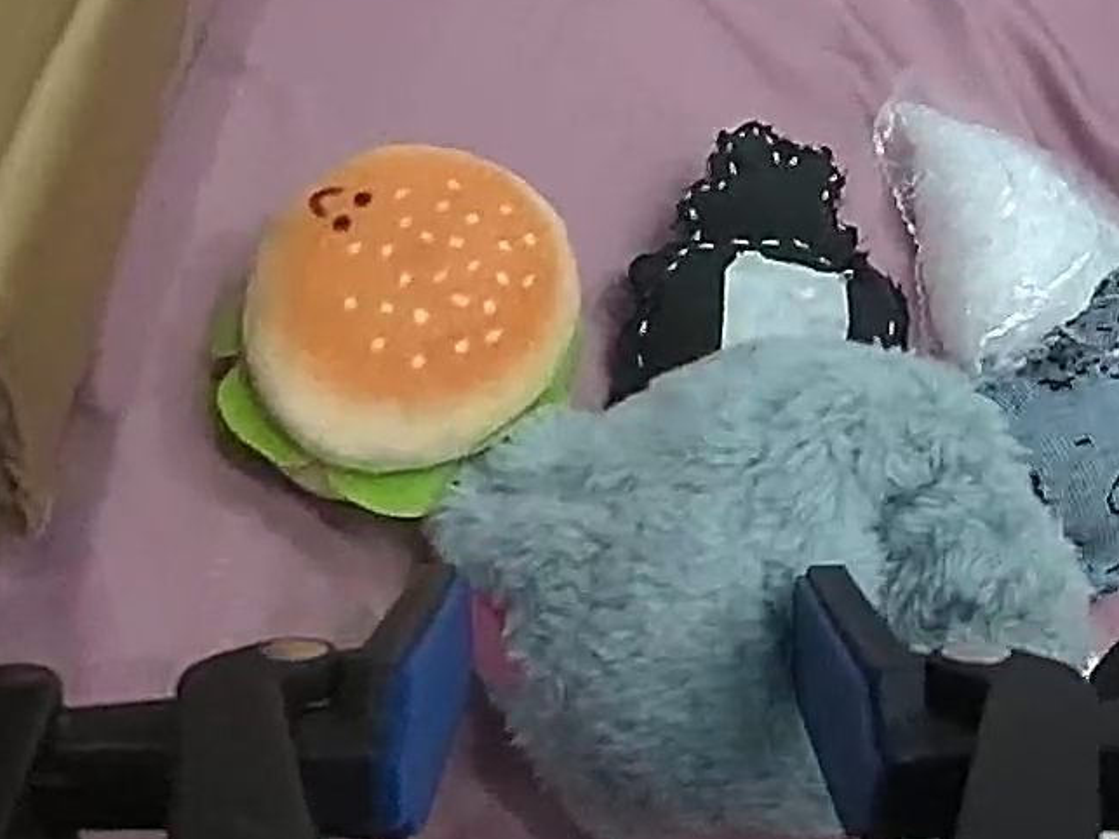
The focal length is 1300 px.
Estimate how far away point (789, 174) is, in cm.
24.7
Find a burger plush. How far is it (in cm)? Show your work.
Position in the image: (401, 328)
Edges: (315, 187), (498, 433)
Size in the image = sqrt((498 - 315)^2 + (433 - 187)^2) = 307 px
Actual size ≈ 4.6 cm
Distance = focal length * actual size / size in the image = 1300 * 4.6 / 307 = 19.5 cm
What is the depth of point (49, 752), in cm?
8.3
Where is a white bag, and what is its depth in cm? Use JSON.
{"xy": [1001, 232], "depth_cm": 26.6}
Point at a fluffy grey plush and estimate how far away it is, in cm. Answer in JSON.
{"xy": [757, 519], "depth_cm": 16.6}
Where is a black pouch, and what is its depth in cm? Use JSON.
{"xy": [757, 284], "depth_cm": 22.7}
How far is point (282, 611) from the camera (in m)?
0.185
